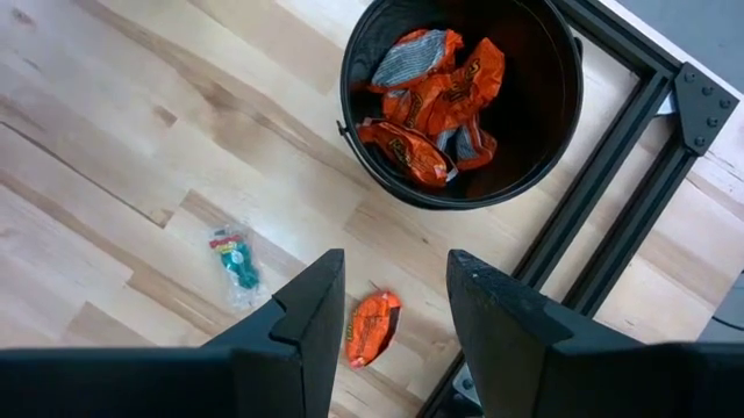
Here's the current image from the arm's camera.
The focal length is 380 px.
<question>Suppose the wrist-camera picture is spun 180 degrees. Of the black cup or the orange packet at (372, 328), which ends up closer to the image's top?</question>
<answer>the orange packet</answer>
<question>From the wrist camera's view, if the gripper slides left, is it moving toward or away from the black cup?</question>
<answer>away from</answer>
